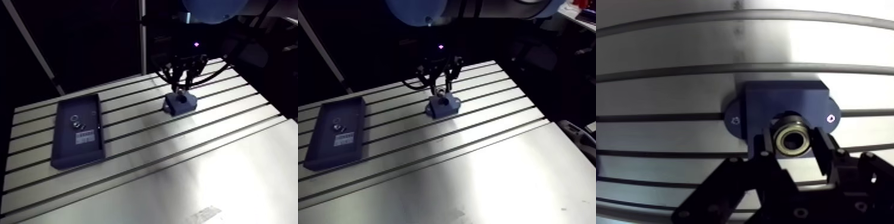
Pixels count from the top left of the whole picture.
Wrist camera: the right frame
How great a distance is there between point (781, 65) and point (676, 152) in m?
0.151

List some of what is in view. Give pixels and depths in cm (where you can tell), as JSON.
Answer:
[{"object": "small bright screw", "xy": [832, 117], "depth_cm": 22.1}, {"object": "dark blue block-shaped housing", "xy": [784, 101], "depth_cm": 19.9}, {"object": "brass-toned inner ring", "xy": [792, 137]}, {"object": "slotted aluminium bench", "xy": [858, 65], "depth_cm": 21.1}]

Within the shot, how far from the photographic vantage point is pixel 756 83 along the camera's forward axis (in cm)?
21.1

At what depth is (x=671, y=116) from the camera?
0.786 feet

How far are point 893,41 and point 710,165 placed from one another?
0.248m

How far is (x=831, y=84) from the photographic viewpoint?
0.216 meters

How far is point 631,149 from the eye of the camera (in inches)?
10.02

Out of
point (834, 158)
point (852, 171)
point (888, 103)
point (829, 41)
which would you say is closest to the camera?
point (852, 171)

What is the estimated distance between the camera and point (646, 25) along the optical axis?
0.196 metres

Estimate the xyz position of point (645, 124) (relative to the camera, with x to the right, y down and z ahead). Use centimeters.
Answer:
(-11.2, 1.4, 23.9)

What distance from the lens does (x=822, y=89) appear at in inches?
7.68

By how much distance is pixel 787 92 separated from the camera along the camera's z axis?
197 mm

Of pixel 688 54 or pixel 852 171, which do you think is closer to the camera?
pixel 852 171

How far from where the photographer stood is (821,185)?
280mm

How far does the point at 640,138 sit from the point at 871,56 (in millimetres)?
269

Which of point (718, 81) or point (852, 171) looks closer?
point (852, 171)

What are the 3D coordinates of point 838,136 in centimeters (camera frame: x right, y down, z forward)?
(10.6, 2.8, 24.2)

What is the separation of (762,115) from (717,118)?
0.058m
